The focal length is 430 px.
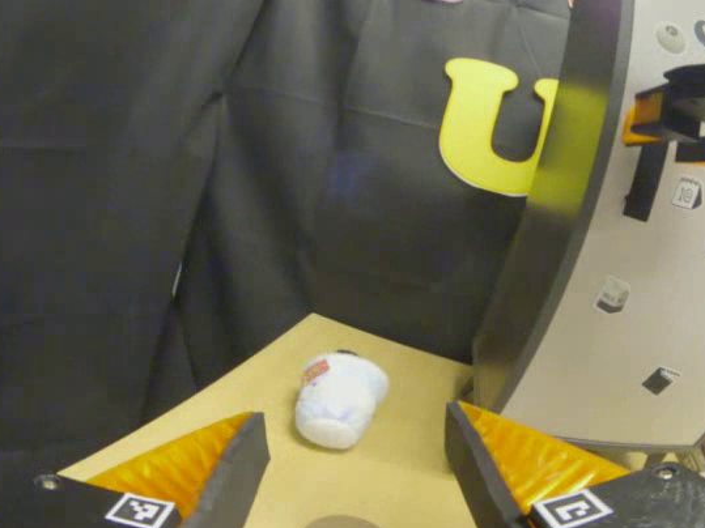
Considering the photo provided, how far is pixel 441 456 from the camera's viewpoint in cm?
60.0

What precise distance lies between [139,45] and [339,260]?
673 mm

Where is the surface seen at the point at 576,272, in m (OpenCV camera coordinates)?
(0.245, 0.018, 0.416)

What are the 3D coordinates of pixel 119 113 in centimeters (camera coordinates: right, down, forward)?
(-45.8, -31.5, 67.2)

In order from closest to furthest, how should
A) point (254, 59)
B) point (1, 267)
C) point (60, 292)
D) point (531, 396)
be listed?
1. point (531, 396)
2. point (1, 267)
3. point (60, 292)
4. point (254, 59)

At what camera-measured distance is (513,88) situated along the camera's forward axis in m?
0.76

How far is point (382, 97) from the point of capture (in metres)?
0.83

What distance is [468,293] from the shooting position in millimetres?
880

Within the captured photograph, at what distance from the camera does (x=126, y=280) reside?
0.83 metres

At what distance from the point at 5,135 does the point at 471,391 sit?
3.411 feet

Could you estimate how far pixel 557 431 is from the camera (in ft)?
1.57

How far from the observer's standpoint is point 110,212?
742 millimetres

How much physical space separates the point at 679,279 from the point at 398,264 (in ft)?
1.92

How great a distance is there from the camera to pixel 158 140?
77.5cm

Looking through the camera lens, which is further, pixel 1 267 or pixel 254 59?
pixel 254 59

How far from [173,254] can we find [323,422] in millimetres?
604

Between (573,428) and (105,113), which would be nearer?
(573,428)

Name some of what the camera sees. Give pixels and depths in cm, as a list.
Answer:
- white plush toy [340,397]: 56.3 cm
- tan wooden table [411,473]: 55.3 cm
